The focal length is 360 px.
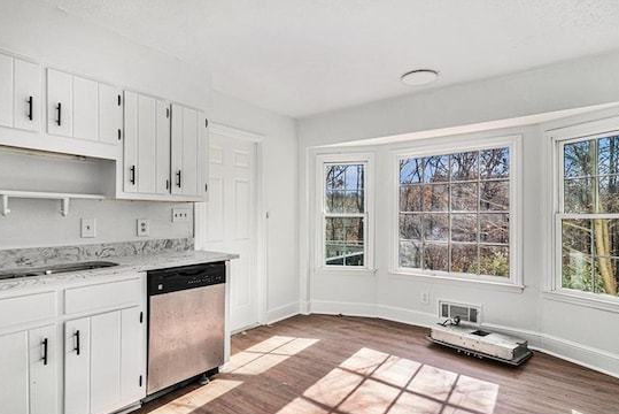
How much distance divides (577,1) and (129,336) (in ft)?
11.2

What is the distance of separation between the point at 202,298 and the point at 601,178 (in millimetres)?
3451

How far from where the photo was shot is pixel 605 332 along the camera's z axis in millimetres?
2970

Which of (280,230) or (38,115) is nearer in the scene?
(38,115)

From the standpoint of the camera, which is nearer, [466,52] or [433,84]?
[466,52]

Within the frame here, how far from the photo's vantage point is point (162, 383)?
95.6 inches

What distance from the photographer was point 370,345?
11.5 feet

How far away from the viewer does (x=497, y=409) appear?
7.74 feet

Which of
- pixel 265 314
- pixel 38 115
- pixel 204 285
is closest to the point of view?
pixel 38 115

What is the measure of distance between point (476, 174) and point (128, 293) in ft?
11.5

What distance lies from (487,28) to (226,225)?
287 centimetres

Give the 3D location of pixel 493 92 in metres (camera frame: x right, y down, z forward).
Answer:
(1.71, -1.06, 3.39)

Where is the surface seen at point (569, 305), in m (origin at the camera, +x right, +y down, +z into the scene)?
(2.33, 0.88, 3.22)

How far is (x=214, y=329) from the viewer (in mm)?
2758

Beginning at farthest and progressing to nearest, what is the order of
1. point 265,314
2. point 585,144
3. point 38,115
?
point 265,314 > point 585,144 > point 38,115

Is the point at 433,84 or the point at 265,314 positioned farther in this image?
the point at 265,314

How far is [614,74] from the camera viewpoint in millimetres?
2840

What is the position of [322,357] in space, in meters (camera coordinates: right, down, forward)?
(0.11, 1.37, 3.23)

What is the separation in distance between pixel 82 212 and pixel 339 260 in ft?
9.84

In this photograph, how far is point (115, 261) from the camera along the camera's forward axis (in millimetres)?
2509

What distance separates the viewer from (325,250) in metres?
4.71

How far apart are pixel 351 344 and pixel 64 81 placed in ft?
10.5

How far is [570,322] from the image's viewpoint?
3.20 meters
